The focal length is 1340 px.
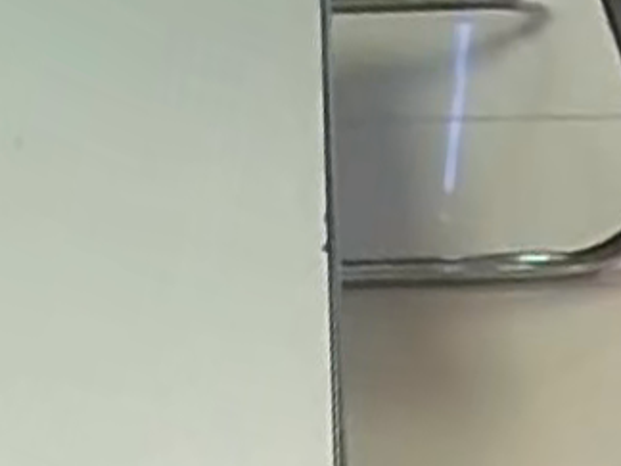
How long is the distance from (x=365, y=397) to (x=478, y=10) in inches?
24.71

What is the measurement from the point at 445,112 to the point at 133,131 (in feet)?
4.172

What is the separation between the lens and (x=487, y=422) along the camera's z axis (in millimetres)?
1492

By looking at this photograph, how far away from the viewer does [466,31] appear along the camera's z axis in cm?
186.1

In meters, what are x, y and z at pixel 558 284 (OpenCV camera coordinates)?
(0.253, 0.054, 1.414)

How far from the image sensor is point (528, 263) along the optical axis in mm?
1405

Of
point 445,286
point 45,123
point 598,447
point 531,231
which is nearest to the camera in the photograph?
point 45,123

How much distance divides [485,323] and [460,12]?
55.9 cm

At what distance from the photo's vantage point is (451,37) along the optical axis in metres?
1.885

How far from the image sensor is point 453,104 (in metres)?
1.603

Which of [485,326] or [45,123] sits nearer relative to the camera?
[45,123]

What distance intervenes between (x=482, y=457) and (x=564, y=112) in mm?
410

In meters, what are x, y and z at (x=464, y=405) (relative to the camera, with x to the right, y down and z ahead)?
(0.166, 0.188, 1.481)

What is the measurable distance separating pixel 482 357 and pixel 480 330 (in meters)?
0.037

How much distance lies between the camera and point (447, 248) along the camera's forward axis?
5.867 ft

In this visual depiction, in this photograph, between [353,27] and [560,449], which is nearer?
[560,449]

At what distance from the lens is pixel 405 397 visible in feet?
4.805

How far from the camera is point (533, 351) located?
4.795ft

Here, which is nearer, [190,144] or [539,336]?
[190,144]

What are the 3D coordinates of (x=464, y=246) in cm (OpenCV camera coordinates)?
(20.2, 1.8, 180.7)

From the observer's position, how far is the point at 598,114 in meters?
1.595

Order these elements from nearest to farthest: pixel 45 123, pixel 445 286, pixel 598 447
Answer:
pixel 45 123, pixel 445 286, pixel 598 447

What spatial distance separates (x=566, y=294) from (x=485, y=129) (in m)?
0.288
